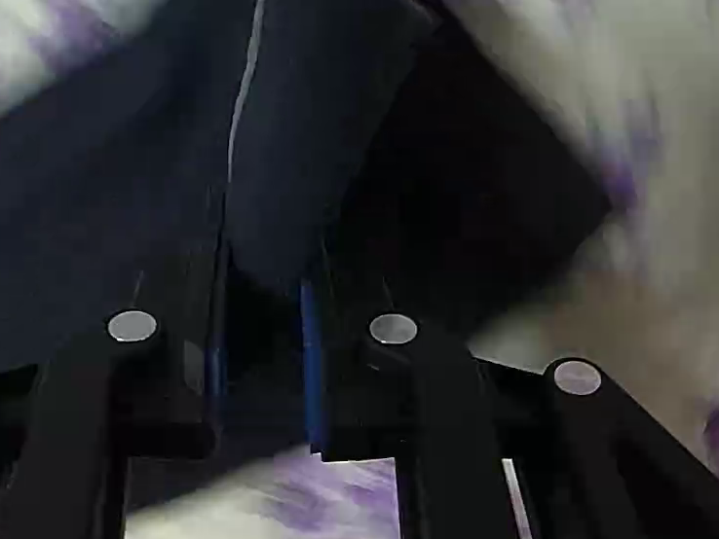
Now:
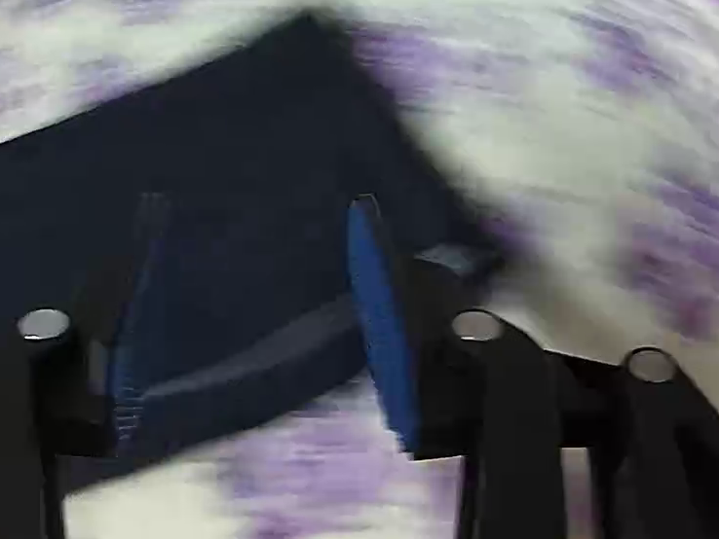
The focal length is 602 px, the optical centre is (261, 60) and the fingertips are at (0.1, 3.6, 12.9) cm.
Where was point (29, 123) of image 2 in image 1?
[29, 83]
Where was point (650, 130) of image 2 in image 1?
out of view
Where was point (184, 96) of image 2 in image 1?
[190, 21]
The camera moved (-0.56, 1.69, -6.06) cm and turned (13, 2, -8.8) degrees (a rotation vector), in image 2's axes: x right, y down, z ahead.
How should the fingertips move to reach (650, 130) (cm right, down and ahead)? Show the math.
In image 1: out of view, so can't triangulate
Depth ~ 20.0 cm
Right of the camera ~ 15.3 cm
Down from the camera ~ 2.8 cm
From the fingertips = (right, down, depth) - fingertips = (15.3, 2.8, 20.0) - (0.1, 3.6, 12.9) = (15.2, -0.8, 7.1) cm
Between the fingers? no
